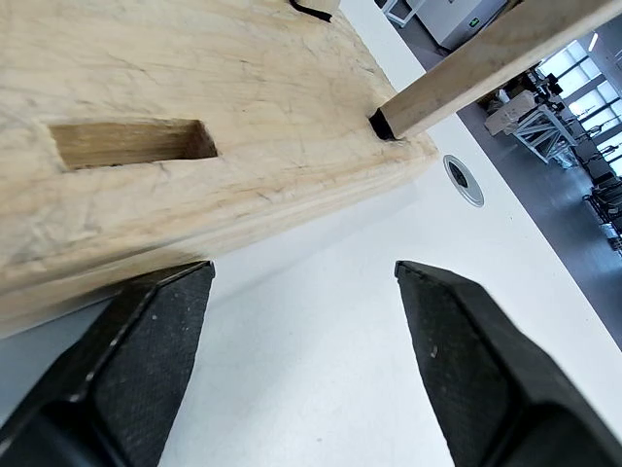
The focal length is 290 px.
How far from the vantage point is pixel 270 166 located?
97 millimetres

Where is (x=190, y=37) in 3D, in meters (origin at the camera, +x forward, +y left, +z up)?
(0.104, 0.041, 0.076)

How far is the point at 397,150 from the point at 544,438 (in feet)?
0.470

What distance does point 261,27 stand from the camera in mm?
136

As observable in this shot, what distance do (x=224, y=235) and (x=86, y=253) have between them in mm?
37

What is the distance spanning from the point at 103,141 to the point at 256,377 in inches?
3.17

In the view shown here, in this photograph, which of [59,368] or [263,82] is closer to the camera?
[59,368]

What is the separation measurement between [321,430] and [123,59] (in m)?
0.129

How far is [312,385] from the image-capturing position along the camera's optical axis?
10.5 cm

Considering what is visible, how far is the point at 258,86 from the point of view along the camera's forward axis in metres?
0.113

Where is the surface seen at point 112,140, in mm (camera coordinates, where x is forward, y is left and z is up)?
(78, 51, 29)

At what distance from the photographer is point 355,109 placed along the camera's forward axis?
15.4cm

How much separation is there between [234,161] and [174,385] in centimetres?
6.4

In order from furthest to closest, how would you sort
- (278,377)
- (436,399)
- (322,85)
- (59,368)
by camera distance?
(322,85)
(278,377)
(436,399)
(59,368)

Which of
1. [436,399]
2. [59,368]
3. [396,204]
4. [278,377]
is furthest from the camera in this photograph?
[396,204]

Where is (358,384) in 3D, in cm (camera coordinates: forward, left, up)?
(11.6, -2.0, -5.2)

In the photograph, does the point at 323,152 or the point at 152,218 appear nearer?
the point at 152,218

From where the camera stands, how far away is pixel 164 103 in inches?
3.31

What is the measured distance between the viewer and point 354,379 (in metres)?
0.116

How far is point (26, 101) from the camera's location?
6.4cm

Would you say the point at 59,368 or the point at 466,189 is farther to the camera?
the point at 466,189

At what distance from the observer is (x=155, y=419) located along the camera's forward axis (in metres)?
0.065

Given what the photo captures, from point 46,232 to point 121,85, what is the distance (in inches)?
1.84
